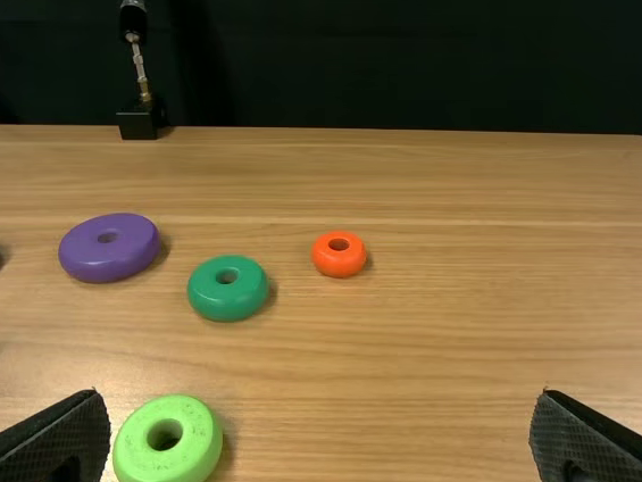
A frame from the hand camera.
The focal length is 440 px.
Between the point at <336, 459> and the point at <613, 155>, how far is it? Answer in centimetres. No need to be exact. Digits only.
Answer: 54
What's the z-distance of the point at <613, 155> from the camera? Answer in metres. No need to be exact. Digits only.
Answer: 0.56
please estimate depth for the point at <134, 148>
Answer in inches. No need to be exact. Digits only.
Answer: 21
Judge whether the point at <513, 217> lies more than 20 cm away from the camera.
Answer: yes
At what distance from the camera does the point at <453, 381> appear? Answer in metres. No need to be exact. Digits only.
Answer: 0.27
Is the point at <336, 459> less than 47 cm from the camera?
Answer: yes
